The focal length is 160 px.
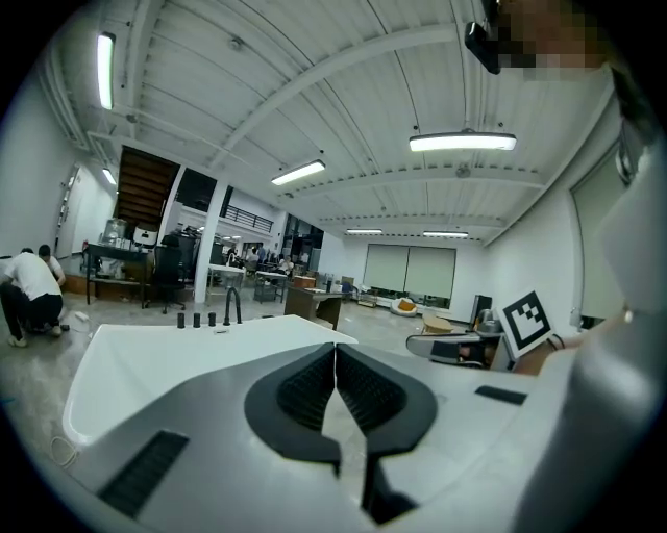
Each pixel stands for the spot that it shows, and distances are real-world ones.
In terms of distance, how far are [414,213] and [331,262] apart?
354.9 cm

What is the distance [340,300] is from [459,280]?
4.789m

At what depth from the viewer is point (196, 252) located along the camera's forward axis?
3012mm

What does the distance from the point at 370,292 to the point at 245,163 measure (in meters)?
5.389

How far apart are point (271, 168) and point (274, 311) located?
3.154 m

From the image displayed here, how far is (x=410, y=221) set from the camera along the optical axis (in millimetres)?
4076

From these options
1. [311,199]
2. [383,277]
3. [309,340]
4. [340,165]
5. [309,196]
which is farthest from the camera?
[383,277]

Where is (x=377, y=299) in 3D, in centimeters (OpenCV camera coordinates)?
(165.0, 121.0, 574.4)

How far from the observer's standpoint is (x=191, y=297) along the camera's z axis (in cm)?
265.7

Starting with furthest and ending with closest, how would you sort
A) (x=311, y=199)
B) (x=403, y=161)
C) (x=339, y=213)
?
(x=339, y=213), (x=311, y=199), (x=403, y=161)

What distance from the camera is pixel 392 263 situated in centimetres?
550.2

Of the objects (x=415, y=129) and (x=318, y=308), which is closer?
(x=415, y=129)

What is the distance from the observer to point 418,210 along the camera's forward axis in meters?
3.709

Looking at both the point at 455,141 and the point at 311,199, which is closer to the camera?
the point at 455,141

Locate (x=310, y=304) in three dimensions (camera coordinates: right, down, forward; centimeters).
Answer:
(-31.0, 48.6, 200.2)

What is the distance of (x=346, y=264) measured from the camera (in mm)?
6101

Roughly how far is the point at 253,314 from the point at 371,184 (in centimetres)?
342.4

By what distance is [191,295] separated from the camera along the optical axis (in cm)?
264.7

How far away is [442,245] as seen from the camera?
4.932 meters

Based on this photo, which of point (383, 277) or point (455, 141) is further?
point (383, 277)

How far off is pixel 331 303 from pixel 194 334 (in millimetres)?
2121

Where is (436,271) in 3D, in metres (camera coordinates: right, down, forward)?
(3.649, 0.141, 5.056)

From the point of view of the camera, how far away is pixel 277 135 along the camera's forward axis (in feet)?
6.318
